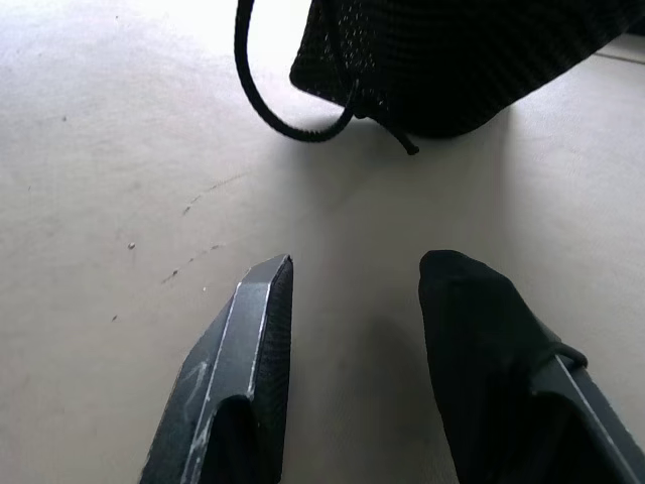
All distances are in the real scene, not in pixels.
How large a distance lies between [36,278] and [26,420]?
43 millimetres

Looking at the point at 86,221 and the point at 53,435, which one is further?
the point at 86,221

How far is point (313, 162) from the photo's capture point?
14.7cm

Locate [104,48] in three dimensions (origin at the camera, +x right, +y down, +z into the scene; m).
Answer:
(-0.109, -0.100, 0.204)

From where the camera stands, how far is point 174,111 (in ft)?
0.56

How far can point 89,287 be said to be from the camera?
4.49 inches

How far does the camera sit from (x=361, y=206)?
0.13 meters

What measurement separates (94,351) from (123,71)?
0.15 m

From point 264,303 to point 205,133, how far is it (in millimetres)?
107

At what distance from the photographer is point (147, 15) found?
22.5 centimetres

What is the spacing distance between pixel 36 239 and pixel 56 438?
0.07 m

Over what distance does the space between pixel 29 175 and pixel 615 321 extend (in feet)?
0.64

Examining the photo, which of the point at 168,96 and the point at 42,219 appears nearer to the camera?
the point at 42,219

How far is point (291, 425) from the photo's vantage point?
0.09 meters

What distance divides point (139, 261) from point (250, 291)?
60 millimetres

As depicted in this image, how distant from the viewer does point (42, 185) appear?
141 mm

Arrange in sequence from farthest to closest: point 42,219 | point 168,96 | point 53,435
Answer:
1. point 168,96
2. point 42,219
3. point 53,435

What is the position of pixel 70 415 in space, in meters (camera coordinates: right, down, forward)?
(-0.056, 0.039, 0.090)

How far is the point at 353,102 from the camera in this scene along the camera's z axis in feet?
0.46

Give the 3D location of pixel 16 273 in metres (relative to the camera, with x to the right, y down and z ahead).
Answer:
(-0.088, 0.009, 0.116)

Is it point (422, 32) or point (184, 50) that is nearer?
point (422, 32)

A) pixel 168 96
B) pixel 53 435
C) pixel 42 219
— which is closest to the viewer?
pixel 53 435

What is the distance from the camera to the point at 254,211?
0.13 m
